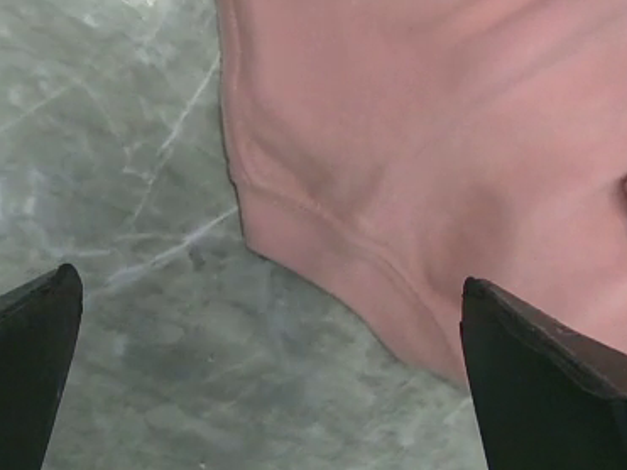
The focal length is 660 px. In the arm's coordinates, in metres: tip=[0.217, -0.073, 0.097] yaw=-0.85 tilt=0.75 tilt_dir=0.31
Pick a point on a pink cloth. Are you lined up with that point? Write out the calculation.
Pink cloth: at (531, 29)
Where the gripper would land, going straight down: (189, 210)
Offset right in the image ~ 0.121 m
Offset up in the image ~ 0.064 m
Image right, in the arm's axes = (cos(yaw), sin(yaw)) = (cos(-0.85), sin(-0.85)) = (0.660, -0.751)
Image up, in the arm's axes = (-sin(yaw), cos(yaw)) = (0.751, 0.660)
Move = offset right * image right + offset up * image up = 0.121 * (0.660, -0.751) + 0.064 * (0.751, 0.660) = (0.128, -0.049) m
Goal = tip + move = (0.217, -0.073) + (0.128, -0.049) = (0.345, -0.122) m
Distance to move = sqrt(0.128**2 + (-0.049)**2) = 0.137 m
Lined up (within 0.02 m)? 0.137 >= 0.02, so no
